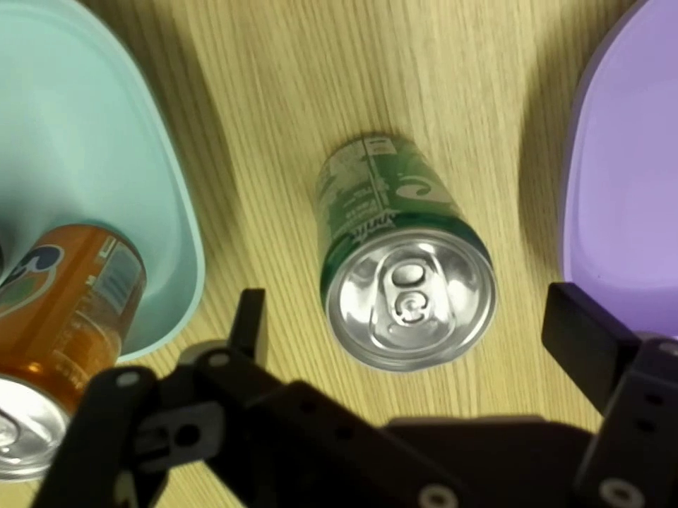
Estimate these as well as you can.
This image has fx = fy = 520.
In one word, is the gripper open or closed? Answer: Open
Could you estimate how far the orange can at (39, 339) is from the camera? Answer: 17.6cm
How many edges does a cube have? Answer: A cube has twelve edges.
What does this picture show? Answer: A black gripper is positioned over a wooden surface with a green can in the middle, an orange can by a pale turquoise dish on the left, and a purple dish on the right.
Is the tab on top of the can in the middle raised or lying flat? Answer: Lying flat
